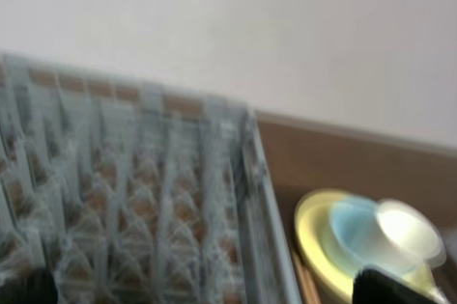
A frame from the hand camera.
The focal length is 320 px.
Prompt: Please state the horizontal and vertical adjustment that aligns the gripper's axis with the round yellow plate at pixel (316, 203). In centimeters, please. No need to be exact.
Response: right 17 centimeters; down 17 centimeters

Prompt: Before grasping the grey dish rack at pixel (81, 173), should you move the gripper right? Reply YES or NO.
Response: NO

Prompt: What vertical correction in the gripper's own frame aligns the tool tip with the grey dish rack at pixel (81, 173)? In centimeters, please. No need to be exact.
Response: down 10 centimeters

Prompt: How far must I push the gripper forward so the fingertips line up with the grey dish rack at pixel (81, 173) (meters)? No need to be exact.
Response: roughly 0.28 meters

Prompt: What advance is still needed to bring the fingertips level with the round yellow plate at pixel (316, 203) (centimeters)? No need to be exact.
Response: roughly 32 centimeters

